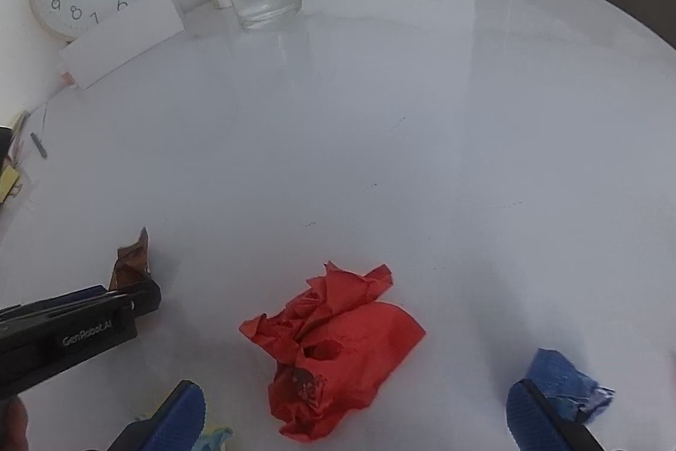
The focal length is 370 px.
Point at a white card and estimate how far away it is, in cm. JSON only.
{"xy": [124, 43], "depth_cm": 37.6}
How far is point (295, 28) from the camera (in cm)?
33.8
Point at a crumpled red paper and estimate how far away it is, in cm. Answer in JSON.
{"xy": [332, 342], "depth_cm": 14.5}
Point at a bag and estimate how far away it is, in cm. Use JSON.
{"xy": [133, 261], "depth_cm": 20.2}
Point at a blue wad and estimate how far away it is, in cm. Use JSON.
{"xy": [564, 383], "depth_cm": 12.3}
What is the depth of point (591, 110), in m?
0.23
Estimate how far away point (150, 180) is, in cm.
26.0
